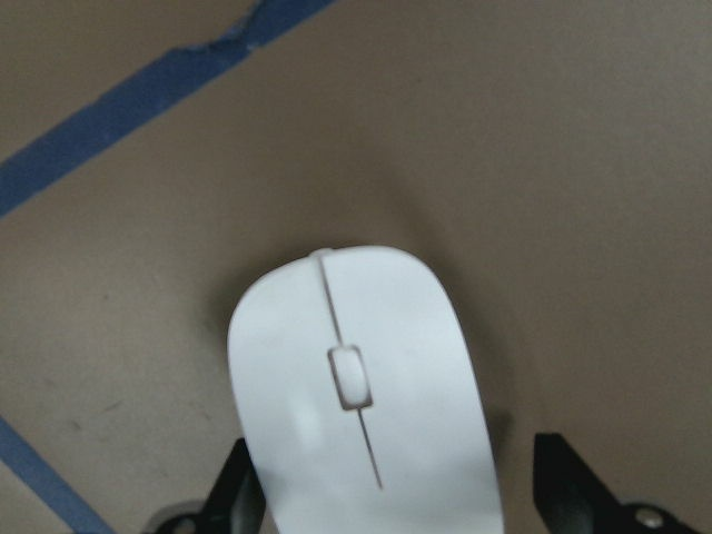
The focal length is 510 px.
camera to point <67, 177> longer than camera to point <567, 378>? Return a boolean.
False
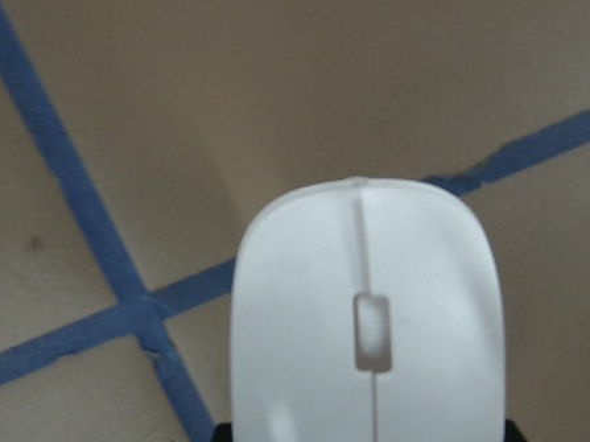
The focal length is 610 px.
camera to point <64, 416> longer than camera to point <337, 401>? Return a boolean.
True
